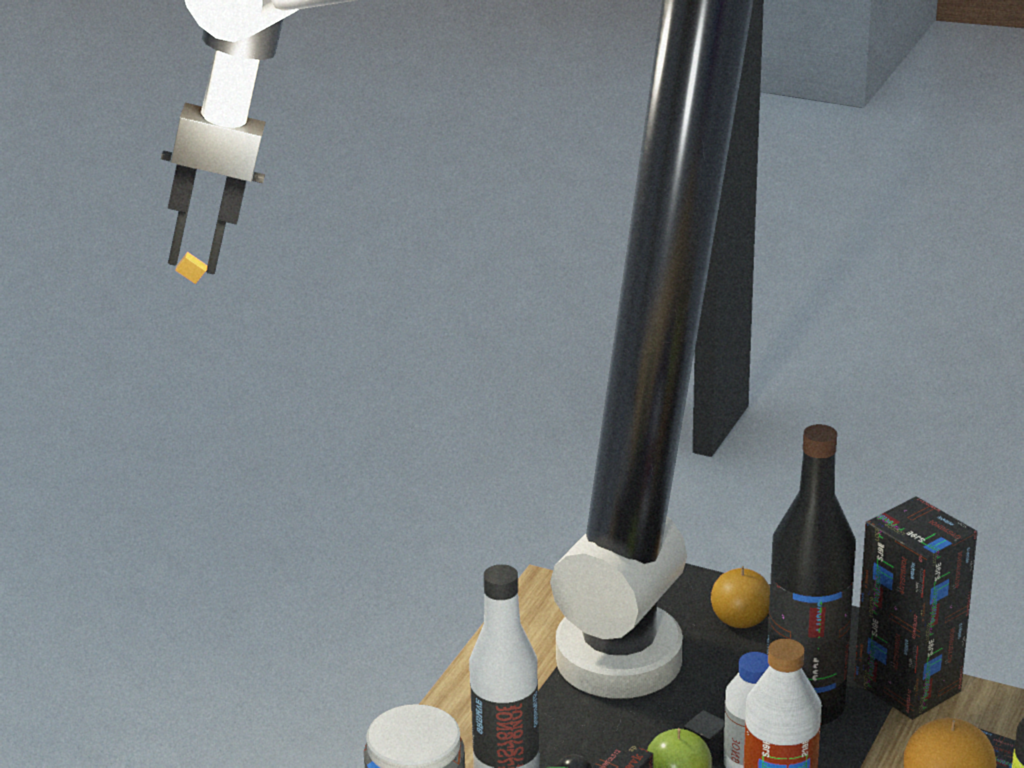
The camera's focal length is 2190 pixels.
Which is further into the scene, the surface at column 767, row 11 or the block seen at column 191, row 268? surface at column 767, row 11
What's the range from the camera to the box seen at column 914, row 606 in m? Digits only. 2.01
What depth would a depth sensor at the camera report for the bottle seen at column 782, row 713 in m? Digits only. 1.85
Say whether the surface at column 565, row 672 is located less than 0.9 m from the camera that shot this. No
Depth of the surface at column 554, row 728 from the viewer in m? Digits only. 2.07
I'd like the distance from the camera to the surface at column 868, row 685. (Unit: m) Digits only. 2.10
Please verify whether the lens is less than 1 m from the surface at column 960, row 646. No
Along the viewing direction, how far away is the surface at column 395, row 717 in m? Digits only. 1.90
